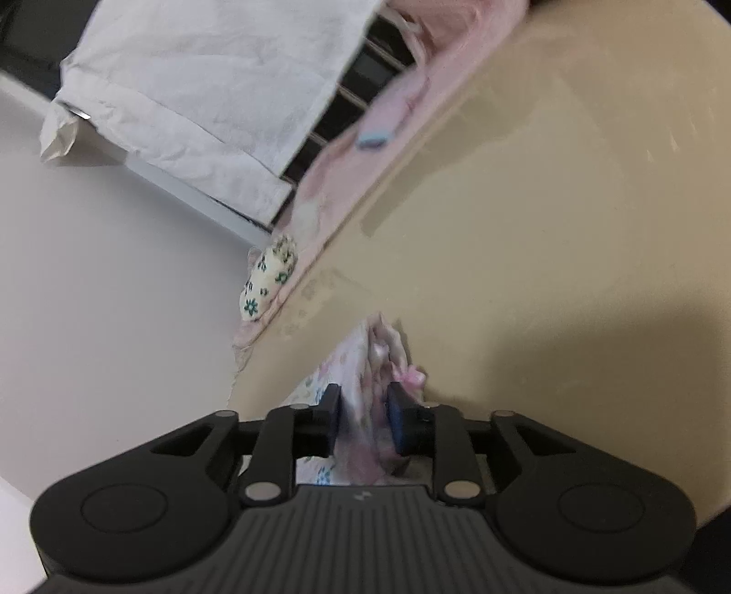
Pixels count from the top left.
Operator: How much deeper does the spot at (x=311, y=73) sit in the image than the spot at (x=604, y=461), in cm? Leave out the unit.
Robot: 52.5
Operator: Please report the distance between the lens and the beige table at (x=548, y=229). I need it in cm. Leave out the unit.
Robot: 14.7
Operator: Give the 3D distance separating the spot at (x=241, y=336) and the beige table at (x=548, y=229). I need it in cm. Leave out the unit.
Robot: 66.1
Operator: The spot at (x=306, y=322) from the spot at (x=509, y=352), distance, in cm? Leave out the unit.
Robot: 30.2
Operator: For this image, determine the depth of the spot at (x=306, y=322). I need it in cm. Leave out the unit.
Robot: 40.8
Operator: Which would the camera see as farther away: the spot at (x=87, y=399) or the spot at (x=248, y=95)?
Robot: spot at (x=248, y=95)
Operator: Which one is less deep in the scene, the spot at (x=509, y=352) or the spot at (x=241, y=336)?
Robot: spot at (x=509, y=352)
